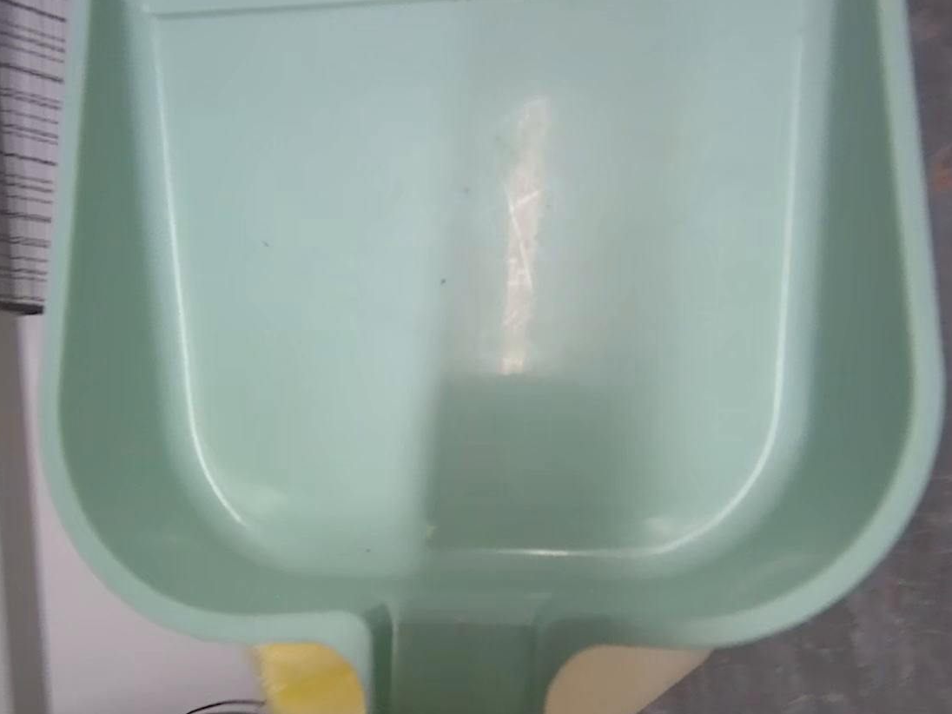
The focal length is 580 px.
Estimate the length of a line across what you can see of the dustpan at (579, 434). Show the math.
Physical size ≈ 14.1 cm
Edges: (44, 434), (935, 434)
Size in pixels = 935 − 44 = 891 px
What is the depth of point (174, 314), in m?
0.127
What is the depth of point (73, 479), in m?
0.099
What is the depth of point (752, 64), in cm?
11.5
